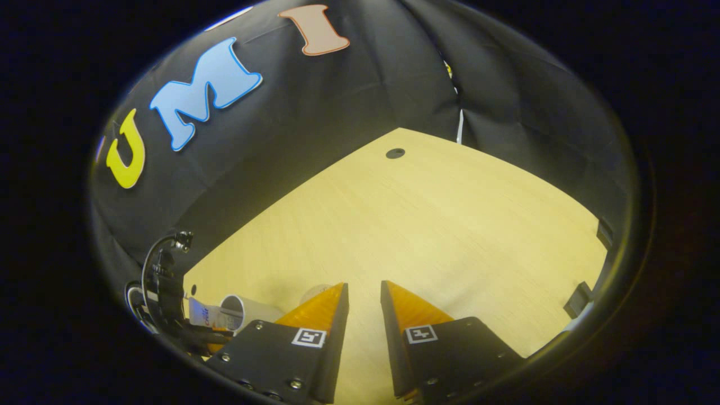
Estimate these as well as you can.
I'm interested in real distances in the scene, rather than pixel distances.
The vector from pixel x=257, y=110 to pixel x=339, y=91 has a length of 24 centimetres.
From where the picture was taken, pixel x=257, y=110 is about 35 centimetres away.
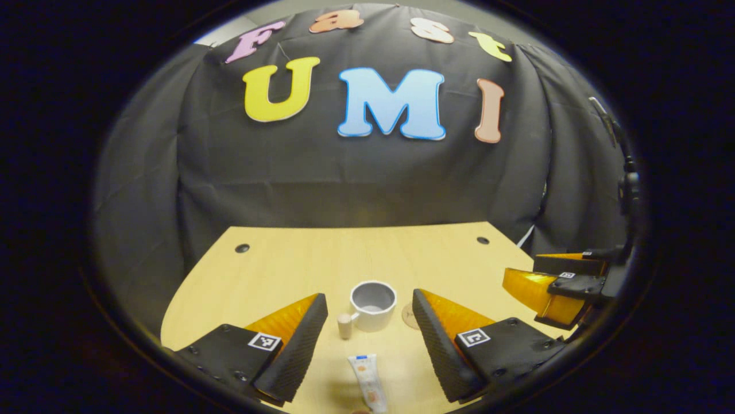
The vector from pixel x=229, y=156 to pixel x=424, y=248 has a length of 96 centimetres.
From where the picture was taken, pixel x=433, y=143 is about 65 centimetres away.
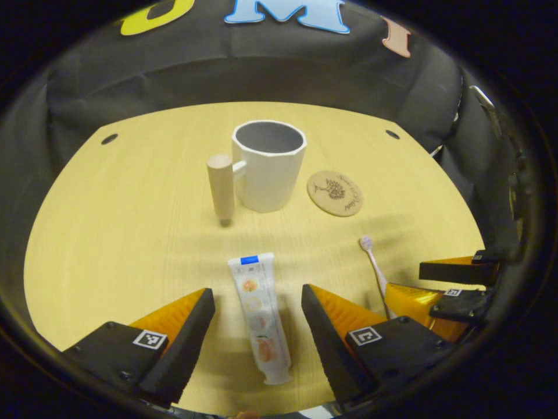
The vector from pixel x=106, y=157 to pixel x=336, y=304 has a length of 58 centimetres.
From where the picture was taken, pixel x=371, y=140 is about 48 centimetres away.
